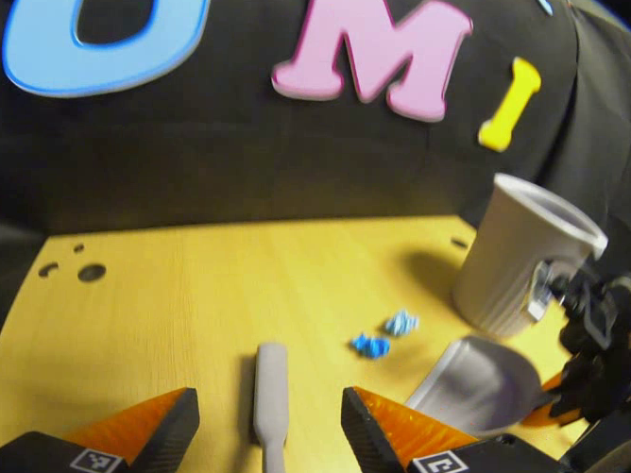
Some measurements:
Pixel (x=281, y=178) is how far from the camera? Around 20.4 inches.
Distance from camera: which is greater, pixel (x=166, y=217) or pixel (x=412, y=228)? Pixel (x=412, y=228), by depth.
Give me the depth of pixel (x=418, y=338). Pixel (x=418, y=338) sits about 16.9 inches away.
